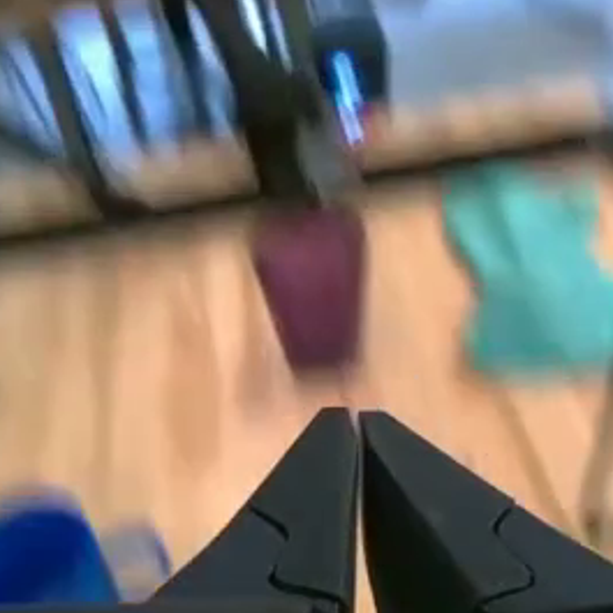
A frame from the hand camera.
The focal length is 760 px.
I'm about to grab the purple tumbler @ <311, 241>. How wide is it?
a. 7.3 cm
b. 11.7 cm
a
How long is the purple tumbler @ <311, 241>, as best you can tell?
a. 26.7 cm
b. 12.8 cm
c. 6.1 cm
b
How far is the purple tumbler @ <311, 241> from where the picture was taken?
a. 110.4 cm
b. 53.7 cm
b
